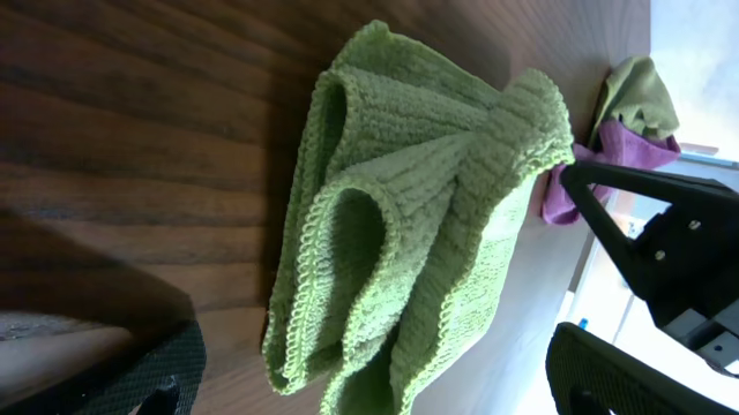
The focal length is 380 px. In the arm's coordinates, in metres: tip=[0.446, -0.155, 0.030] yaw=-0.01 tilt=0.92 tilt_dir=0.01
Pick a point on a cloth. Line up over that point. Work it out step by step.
Cloth: pixel (430, 148)
Going straight down, the gripper lands at: (317, 311)
Offset right in the image ≈ 0.033 m
Offset up in the image ≈ 0.042 m
Image right, in the arm's axes = (cos(yaw), sin(yaw)) = (cos(-0.01), sin(-0.01)) = (1.000, -0.010)
Image up, in the arm's axes = (-sin(yaw), cos(yaw)) = (0.010, 1.000)
Move = offset right * image right + offset up * image up = 0.033 * (1.000, -0.010) + 0.042 * (0.010, 1.000) = (0.033, 0.042) m
Goal = tip + move = (0.446, -0.155) + (0.033, 0.042) = (0.479, -0.113) m
Distance to move = sqrt(0.033^2 + 0.042^2) = 0.053 m
Already lined up (within 0.02 m)? 0.053 >= 0.02, so no
